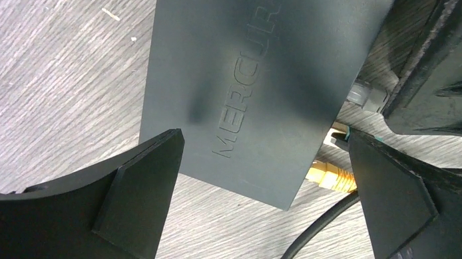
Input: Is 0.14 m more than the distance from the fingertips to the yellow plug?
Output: yes
